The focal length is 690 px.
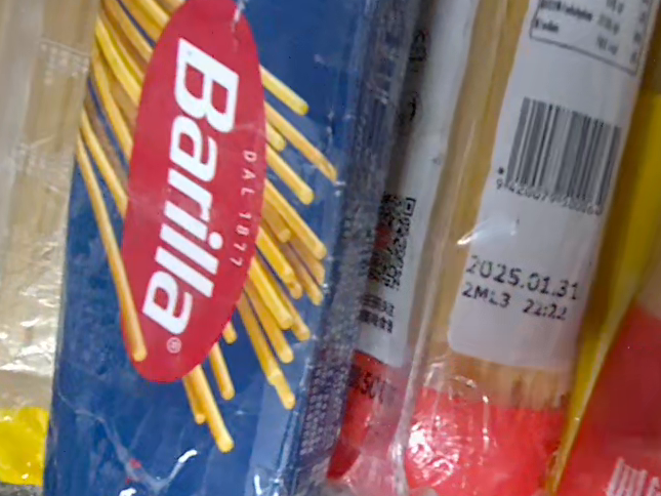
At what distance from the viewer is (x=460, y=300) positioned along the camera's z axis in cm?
16.2

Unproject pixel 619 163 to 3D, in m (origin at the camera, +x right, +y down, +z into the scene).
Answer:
(0.071, -0.020, 0.161)

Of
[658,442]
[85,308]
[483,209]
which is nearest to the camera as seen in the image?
[658,442]

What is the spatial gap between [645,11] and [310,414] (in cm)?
12.0

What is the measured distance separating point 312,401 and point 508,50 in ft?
0.294

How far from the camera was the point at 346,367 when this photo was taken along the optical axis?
0.175m

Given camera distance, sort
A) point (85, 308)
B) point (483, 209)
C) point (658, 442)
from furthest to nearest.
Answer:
point (85, 308) > point (483, 209) > point (658, 442)

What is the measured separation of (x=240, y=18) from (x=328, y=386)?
0.264 ft

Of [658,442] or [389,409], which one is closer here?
[658,442]

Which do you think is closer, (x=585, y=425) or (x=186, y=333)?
(x=585, y=425)

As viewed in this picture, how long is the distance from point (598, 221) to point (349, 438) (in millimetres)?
84

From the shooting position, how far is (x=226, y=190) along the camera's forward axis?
0.563 ft

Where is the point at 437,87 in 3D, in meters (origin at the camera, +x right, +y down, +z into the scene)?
(0.027, -0.036, 0.171)

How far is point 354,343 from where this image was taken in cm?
17.7

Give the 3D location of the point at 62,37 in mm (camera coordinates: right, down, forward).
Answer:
(-66, -50, 207)

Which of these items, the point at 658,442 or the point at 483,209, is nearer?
the point at 658,442

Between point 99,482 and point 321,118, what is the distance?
0.097m

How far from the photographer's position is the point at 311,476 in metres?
0.173

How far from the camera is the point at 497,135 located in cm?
15.9

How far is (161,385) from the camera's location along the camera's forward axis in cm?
17.5

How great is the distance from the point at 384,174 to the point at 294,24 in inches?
1.43

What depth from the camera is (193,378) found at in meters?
0.173

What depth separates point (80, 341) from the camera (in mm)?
185
